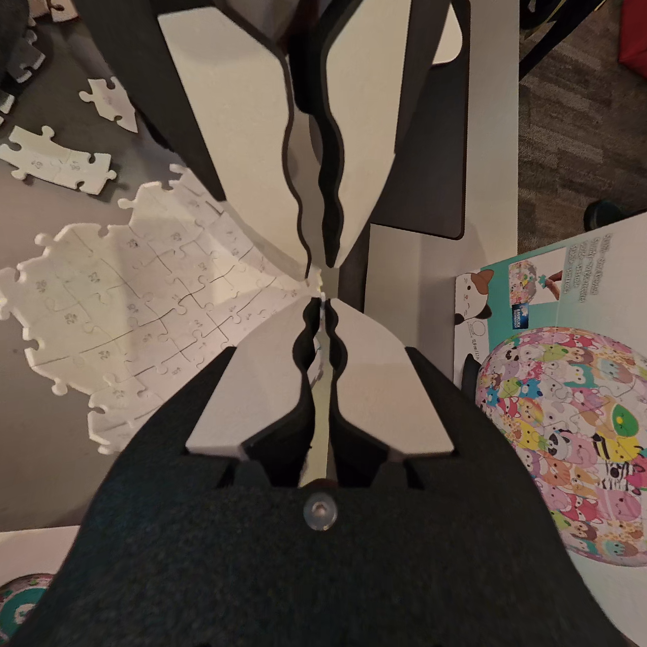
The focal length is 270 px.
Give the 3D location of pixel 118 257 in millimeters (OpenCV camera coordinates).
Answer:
(-105, -34, 139)

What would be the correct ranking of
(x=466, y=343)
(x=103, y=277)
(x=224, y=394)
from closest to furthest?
(x=224, y=394) < (x=103, y=277) < (x=466, y=343)

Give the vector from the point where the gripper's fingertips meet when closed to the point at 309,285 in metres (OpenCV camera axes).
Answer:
(-0.007, -0.011, 0.008)

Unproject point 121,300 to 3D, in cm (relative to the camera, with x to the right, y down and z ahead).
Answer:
(-10.6, -1.2, 14.3)

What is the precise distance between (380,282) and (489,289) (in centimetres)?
8.3

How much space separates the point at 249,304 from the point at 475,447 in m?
0.142

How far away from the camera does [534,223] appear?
1178 millimetres

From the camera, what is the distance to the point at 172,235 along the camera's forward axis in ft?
0.489

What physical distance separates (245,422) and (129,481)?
1.00 inches

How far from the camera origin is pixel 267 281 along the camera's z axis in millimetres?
169

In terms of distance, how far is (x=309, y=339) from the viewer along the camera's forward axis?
0.105m

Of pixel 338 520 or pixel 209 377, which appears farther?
pixel 209 377

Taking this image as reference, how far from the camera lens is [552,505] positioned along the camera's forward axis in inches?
6.03

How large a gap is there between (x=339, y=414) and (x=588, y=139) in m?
1.991

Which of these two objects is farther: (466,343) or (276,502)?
(466,343)

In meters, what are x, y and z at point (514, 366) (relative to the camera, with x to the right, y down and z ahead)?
(0.129, 0.029, 0.183)

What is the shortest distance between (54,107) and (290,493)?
27.1 cm

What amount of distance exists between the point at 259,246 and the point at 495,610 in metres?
0.113

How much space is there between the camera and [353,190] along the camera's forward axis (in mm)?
104

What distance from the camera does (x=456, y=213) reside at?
253mm

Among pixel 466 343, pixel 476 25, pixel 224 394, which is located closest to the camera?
pixel 224 394

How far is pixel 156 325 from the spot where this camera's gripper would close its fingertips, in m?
0.097

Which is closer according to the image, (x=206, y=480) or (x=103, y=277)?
(x=206, y=480)

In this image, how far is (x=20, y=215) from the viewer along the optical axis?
0.549 ft

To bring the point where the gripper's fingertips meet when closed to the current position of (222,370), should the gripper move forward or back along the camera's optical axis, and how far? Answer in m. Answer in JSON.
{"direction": "back", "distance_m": 0.059}

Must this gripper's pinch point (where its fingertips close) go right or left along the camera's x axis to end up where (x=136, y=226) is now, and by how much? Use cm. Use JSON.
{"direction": "left", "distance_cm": 9.5}

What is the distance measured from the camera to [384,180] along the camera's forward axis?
0.348ft
